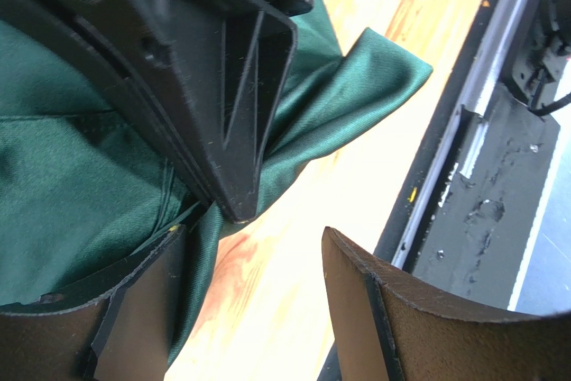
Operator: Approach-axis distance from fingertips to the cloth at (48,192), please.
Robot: 1.0cm
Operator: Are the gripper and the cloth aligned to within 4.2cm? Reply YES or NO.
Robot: NO
